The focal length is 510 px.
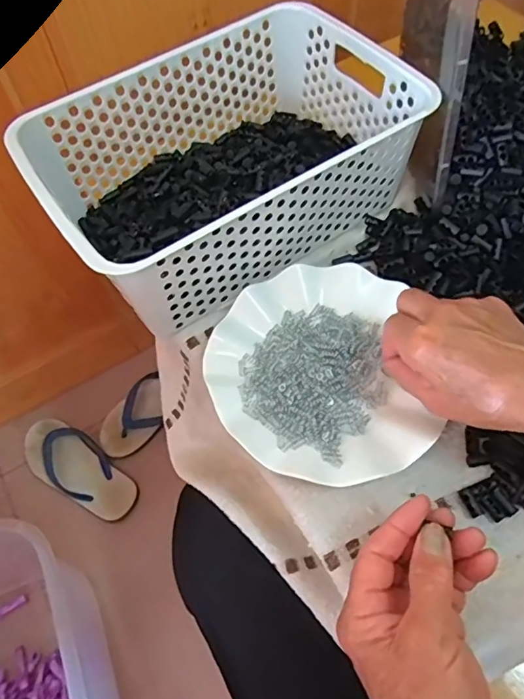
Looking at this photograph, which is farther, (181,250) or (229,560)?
(229,560)

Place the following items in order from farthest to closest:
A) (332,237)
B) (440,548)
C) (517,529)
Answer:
(332,237)
(517,529)
(440,548)

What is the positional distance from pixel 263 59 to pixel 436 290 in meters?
0.294

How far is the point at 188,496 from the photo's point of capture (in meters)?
0.470

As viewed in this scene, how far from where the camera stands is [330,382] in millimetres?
397

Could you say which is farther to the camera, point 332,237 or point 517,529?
point 332,237

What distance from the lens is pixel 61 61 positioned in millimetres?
532

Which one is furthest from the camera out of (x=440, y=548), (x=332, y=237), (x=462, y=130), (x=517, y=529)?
(x=332, y=237)

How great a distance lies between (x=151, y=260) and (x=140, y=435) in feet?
2.025

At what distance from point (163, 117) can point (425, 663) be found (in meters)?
0.475

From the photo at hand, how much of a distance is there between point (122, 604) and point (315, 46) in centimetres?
79.2

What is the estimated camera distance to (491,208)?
42.4 cm

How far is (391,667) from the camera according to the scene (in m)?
0.262

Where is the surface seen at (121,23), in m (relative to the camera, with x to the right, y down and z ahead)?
(-0.149, -0.347, 0.540)

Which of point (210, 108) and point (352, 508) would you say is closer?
point (352, 508)

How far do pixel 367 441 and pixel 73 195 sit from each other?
35.5cm

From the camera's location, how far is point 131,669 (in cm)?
74.1

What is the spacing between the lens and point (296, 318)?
42.8 centimetres

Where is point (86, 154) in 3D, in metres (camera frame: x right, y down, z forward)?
(-0.162, -0.179, 0.468)

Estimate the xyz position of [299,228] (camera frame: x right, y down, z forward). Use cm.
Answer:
(3.1, -10.0, 42.1)

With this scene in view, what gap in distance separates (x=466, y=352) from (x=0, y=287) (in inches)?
25.53

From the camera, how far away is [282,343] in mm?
420

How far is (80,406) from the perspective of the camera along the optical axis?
36.64 inches
